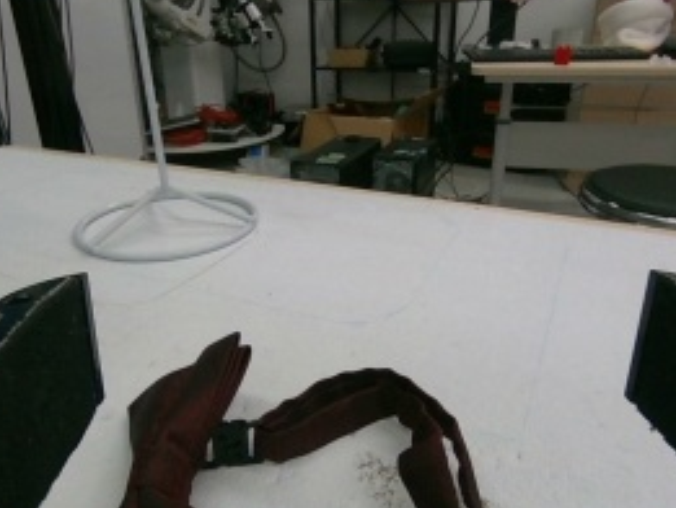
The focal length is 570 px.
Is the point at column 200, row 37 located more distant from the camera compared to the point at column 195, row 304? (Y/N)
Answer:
Y.
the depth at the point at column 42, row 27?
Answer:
From where the picture was taken, the point at column 42, row 27 is about 1351 mm away.
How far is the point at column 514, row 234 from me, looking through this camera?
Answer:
The camera is separated from the point at column 514, row 234 by 401 mm.
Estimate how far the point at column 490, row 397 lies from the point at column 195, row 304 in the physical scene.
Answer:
The real-world distance between the point at column 195, row 304 and the point at column 490, row 397 is approximately 165 mm.
